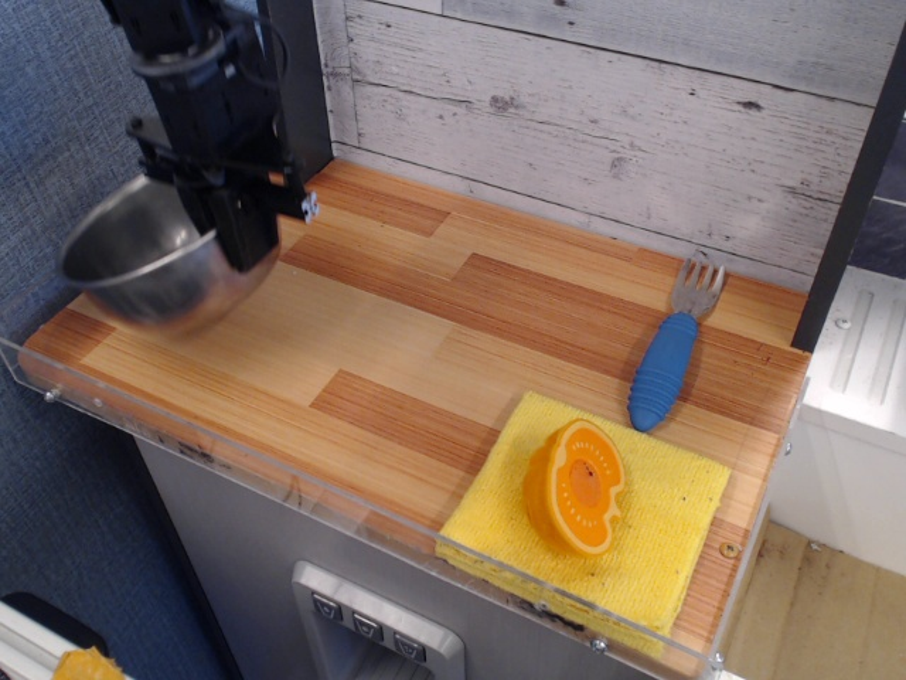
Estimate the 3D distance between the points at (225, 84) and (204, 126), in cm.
2.1
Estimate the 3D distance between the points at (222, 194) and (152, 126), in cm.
5.5
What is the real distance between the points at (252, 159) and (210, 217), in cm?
5.2
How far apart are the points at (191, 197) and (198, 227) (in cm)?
1.9
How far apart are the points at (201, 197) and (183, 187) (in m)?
0.010
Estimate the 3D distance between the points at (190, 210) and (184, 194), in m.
0.009
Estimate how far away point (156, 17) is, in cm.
33.8
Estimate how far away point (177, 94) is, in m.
0.360
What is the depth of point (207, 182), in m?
0.403
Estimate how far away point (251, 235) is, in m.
0.405
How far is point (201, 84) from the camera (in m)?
0.358
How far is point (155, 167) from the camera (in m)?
0.418
